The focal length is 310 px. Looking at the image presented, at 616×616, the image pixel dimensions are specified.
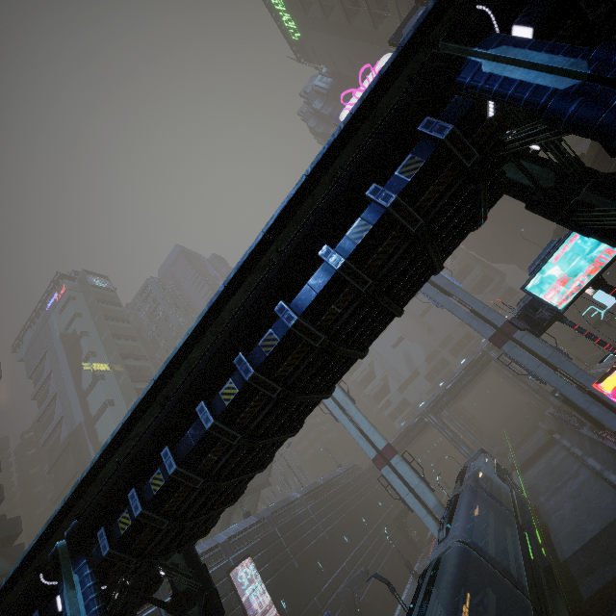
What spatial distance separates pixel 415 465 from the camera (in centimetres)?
6575

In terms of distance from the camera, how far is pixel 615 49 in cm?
403

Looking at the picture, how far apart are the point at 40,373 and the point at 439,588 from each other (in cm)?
8454

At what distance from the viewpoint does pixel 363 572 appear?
26.7 meters

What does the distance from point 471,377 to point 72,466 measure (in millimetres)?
67852

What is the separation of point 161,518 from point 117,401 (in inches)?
2236

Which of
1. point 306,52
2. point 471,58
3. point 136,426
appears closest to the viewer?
point 471,58

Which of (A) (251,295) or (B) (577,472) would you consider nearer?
(A) (251,295)

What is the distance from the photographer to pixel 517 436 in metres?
59.0

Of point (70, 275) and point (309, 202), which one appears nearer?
point (309, 202)

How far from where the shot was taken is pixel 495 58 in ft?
16.2

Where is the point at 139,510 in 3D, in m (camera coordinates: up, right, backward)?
(-4.28, -3.57, -6.51)

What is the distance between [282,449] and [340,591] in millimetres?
37896

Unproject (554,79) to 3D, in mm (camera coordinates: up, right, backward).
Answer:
(3235, 3494, -4359)

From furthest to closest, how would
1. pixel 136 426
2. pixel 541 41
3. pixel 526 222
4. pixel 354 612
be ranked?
pixel 526 222 → pixel 354 612 → pixel 136 426 → pixel 541 41

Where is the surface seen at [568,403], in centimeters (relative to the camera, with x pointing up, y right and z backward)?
(-812, 2208, -2612)

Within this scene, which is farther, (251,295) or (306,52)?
(306,52)

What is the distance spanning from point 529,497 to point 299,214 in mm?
38403

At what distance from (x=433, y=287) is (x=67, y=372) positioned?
68.7 meters

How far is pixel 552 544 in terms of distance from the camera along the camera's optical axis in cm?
2052

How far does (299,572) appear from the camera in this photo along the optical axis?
26938 mm

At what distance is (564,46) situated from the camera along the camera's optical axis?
14.5 ft

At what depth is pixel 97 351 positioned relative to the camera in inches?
2354
